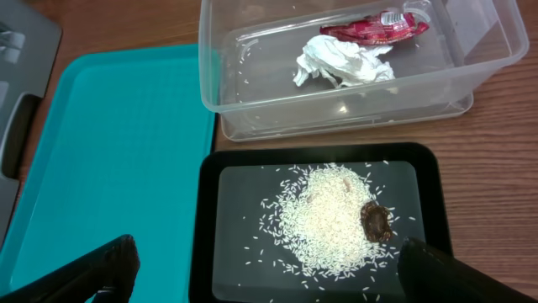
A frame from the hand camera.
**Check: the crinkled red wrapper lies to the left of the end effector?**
Nope

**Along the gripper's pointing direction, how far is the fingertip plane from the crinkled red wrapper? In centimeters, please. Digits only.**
32.3

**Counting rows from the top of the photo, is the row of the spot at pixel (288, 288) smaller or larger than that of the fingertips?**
Larger

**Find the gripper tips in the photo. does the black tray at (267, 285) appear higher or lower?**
Lower

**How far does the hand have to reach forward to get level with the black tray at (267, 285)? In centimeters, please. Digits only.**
15.3

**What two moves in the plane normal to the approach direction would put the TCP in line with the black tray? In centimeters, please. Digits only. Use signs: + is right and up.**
0.0, -20.6

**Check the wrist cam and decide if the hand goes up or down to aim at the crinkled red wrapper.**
up

